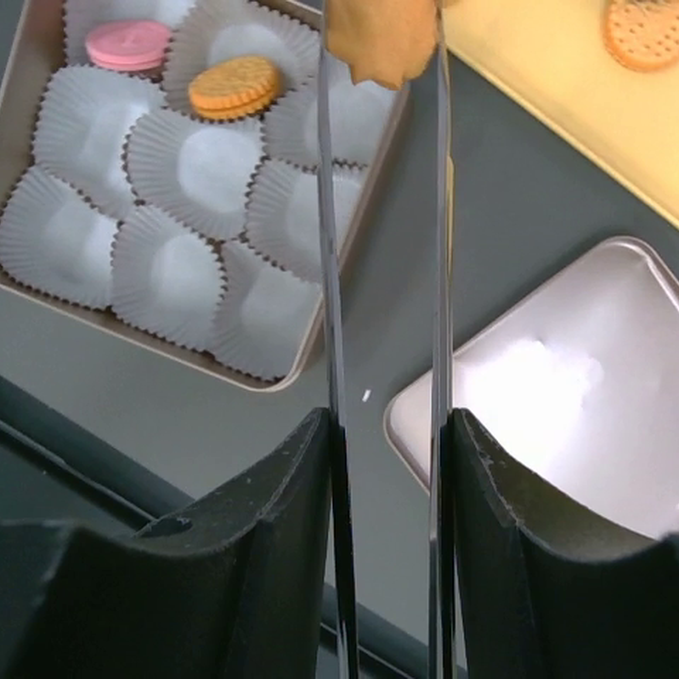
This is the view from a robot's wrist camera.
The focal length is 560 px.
Coming at the pink cookie at (119, 45) from the same side as the orange cookie at (651, 34): is that the right or left in the camera image? Right
If you numbered the pink cookie at (119, 45) and the orange cookie at (651, 34) from left to right, which would get number 1: the pink cookie at (119, 45) or the orange cookie at (651, 34)? The pink cookie
